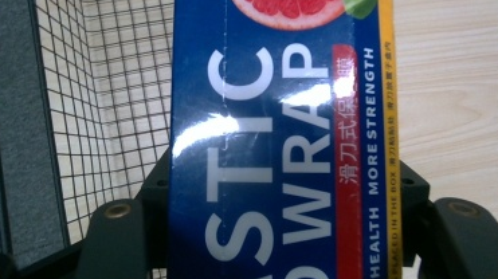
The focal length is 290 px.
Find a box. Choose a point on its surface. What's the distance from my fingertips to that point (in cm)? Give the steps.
Where the fingertips would meet: at (269, 157), depth ≈ 11.4 cm
Box: at (285, 197), depth ≈ 6.8 cm
Forward = object depth − fingertip depth = 6.8 − 11.4 = -4.6 cm
Right of the fingertips ≈ 0.0 cm
Down from the fingertips ≈ 0.6 cm
Straight-line distance = √(forward² + right² + down²) = √((-4.6)² + 0.0² + 0.6²) = 4.6 cm
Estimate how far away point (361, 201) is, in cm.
6.8
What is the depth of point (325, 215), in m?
0.067
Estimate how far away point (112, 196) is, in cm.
23.3
